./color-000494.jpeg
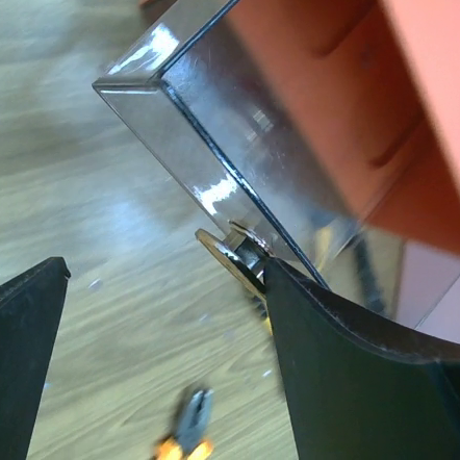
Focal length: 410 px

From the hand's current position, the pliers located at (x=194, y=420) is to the right.
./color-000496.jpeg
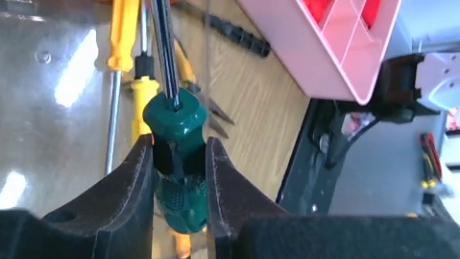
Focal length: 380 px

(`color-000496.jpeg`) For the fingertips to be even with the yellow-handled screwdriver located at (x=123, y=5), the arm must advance 11.6 cm.
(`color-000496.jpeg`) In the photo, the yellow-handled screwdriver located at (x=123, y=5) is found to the left of the gripper.
